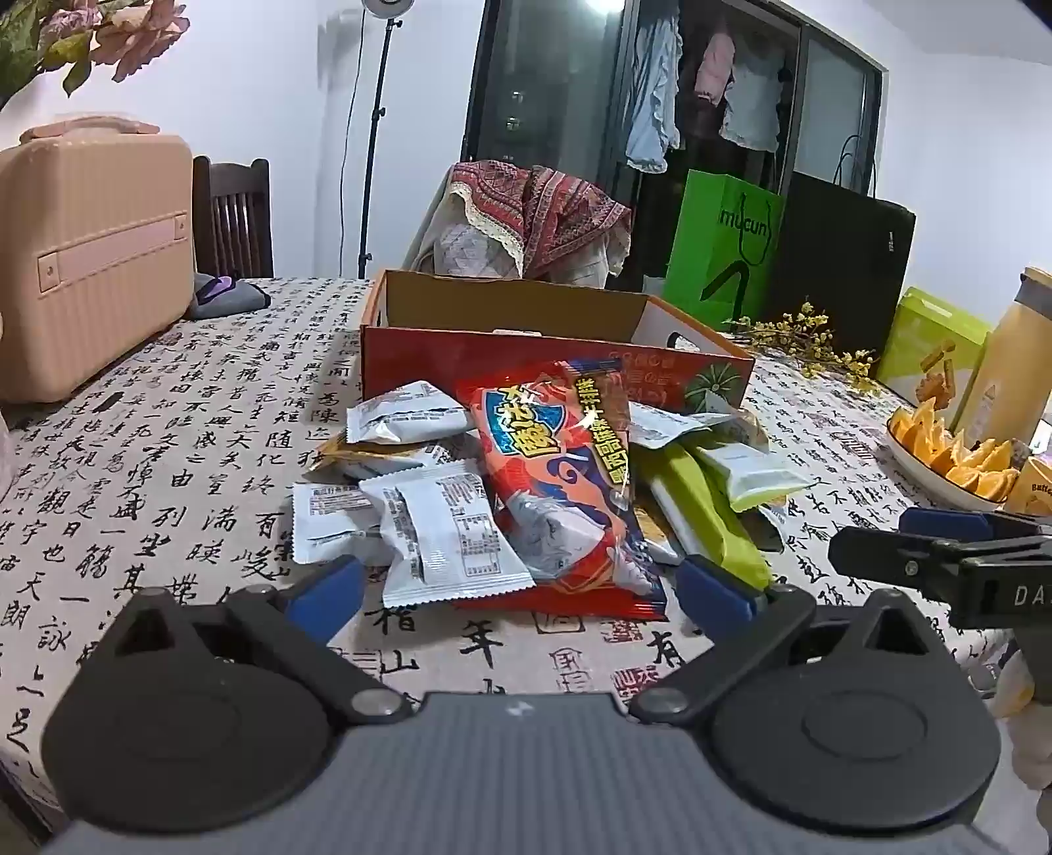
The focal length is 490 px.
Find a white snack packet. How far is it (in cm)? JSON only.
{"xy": [418, 411], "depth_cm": 27.3}
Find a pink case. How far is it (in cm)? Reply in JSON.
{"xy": [125, 289], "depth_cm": 35.5}
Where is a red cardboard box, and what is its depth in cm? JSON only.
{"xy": [575, 325], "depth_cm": 58.5}
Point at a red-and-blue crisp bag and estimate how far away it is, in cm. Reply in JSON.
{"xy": [553, 423], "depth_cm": 27.4}
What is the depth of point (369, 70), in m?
1.387
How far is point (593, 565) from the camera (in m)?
0.210
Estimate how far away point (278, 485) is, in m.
0.268
